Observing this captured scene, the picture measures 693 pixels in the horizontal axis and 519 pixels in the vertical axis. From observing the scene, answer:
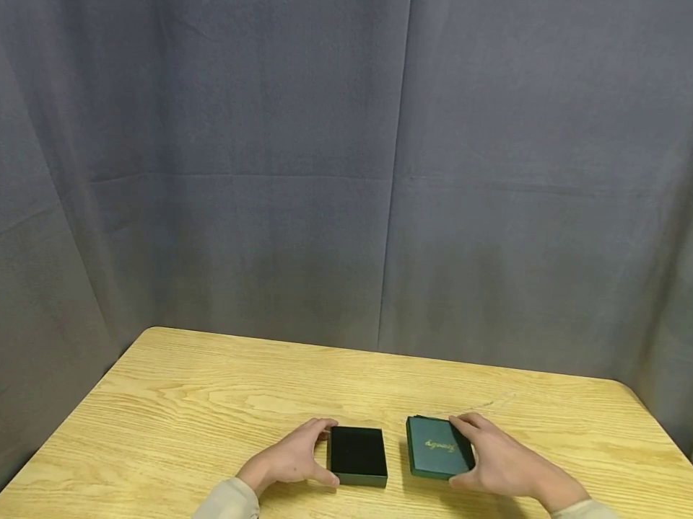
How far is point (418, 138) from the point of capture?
565 mm

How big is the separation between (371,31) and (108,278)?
62.5 cm

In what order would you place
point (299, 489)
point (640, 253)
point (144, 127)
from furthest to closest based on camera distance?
1. point (640, 253)
2. point (144, 127)
3. point (299, 489)

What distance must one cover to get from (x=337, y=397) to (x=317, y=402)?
1.50 inches

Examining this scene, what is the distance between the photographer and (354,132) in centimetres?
55.6

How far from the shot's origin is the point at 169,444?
53.7cm

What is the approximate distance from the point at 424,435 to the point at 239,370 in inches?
14.01

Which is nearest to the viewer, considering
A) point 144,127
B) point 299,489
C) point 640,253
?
point 299,489

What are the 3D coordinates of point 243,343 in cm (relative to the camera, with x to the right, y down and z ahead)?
(-22.1, 20.0, 75.7)

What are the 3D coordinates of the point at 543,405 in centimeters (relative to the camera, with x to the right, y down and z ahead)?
(34.5, 28.7, 68.9)

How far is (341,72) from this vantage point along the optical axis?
1.703 ft

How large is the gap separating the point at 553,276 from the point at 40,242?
800 mm

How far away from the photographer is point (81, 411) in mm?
567

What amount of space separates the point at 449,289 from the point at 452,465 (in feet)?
1.02

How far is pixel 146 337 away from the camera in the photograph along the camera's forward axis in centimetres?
73.8

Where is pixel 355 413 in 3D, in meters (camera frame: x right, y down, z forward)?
(0.014, 0.294, 0.632)

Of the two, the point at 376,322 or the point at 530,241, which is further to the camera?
the point at 376,322

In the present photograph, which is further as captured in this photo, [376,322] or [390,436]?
[376,322]

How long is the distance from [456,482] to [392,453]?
106 mm

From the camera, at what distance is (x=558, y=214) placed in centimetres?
61.8

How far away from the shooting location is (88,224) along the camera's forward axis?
0.56 meters

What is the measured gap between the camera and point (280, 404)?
62.6 cm

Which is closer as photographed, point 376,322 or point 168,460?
point 168,460
